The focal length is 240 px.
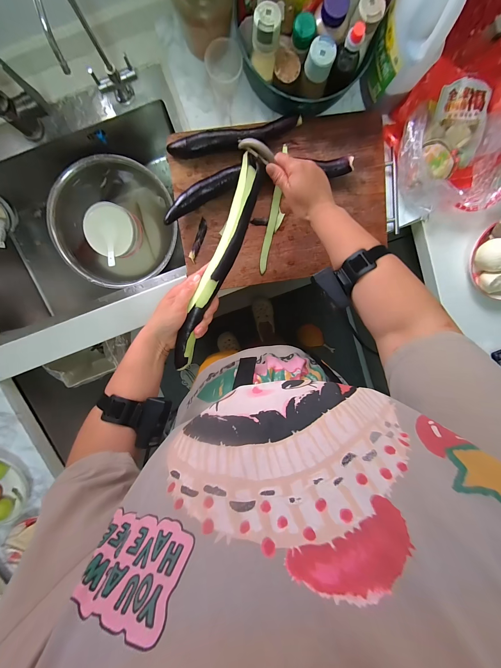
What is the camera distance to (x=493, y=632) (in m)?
0.122

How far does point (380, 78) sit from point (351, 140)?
0.107 meters

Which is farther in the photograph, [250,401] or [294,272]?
[294,272]

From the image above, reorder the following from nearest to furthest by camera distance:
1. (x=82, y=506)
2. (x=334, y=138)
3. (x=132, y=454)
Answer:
1. (x=82, y=506)
2. (x=132, y=454)
3. (x=334, y=138)

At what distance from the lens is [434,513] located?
16.1 cm

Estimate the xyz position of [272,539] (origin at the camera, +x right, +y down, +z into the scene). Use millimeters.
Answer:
(16, 146, 173)

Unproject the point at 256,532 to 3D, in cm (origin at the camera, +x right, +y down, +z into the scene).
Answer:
(0.5, 14.3, 17.5)

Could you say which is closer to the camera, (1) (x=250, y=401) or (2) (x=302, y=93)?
(1) (x=250, y=401)

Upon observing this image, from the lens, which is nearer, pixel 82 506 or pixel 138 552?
pixel 138 552

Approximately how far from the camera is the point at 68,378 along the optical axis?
29.03 inches

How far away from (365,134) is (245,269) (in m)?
0.417

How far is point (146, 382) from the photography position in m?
0.375

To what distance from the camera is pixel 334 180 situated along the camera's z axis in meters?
0.585

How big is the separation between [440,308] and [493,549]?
9.66 inches

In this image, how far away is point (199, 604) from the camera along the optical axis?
150 millimetres

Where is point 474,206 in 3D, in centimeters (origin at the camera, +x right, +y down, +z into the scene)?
(54.4, -30.9, 59.1)

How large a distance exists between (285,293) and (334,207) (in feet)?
3.589

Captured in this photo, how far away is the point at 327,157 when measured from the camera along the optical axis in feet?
1.858

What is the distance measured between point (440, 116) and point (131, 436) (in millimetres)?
880

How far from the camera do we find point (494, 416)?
0.682ft

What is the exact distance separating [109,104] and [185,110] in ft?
0.547

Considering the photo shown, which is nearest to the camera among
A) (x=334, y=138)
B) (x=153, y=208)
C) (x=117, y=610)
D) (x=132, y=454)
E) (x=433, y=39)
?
(x=117, y=610)

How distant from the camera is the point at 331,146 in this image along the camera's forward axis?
56.6cm
